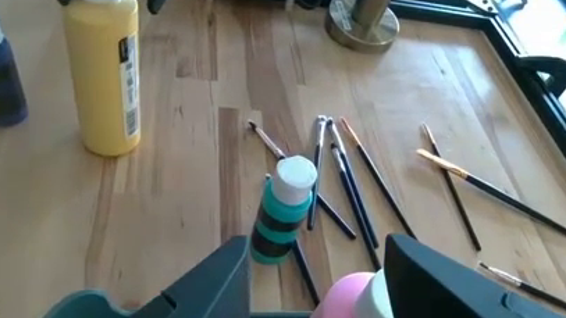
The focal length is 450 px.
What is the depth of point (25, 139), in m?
0.382
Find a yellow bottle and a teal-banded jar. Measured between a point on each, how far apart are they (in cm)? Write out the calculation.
Yellow bottle: at (102, 9), depth ~ 29.4 cm
Teal-banded jar: at (284, 203), depth ~ 29.8 cm
Difference in the image plane ~ 17.5 cm
Depth difference = 29.8 - 29.4 = 0.4 cm
Total distance = sqrt(difference in the image plane**2 + depth difference**2) = sqrt(17.5**2 + 0.4**2) = 17.5 cm
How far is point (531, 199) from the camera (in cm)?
46.9
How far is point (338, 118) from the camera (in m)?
0.485
